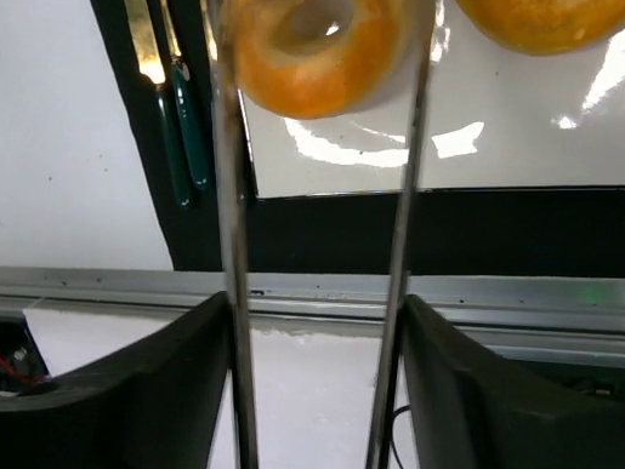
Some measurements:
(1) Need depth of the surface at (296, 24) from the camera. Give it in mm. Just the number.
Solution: 228
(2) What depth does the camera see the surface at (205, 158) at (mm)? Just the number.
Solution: 320
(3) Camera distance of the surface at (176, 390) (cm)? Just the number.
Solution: 9.9
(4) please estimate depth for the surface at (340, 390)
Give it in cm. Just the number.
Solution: 36.5
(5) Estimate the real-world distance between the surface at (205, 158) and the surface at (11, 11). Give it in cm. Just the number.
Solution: 18.6
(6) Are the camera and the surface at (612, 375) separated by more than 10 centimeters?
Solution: Yes.
